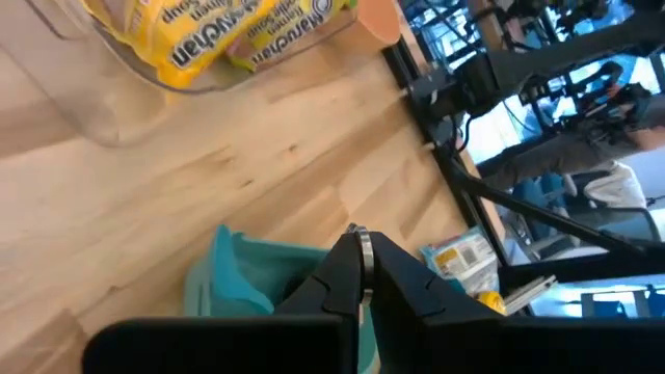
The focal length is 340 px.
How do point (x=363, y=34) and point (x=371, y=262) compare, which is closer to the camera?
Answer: Point (x=371, y=262).
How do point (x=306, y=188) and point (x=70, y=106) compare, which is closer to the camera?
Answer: Point (x=70, y=106).
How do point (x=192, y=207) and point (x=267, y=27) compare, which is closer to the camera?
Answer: Point (x=192, y=207).
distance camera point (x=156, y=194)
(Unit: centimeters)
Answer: 24.4 cm.
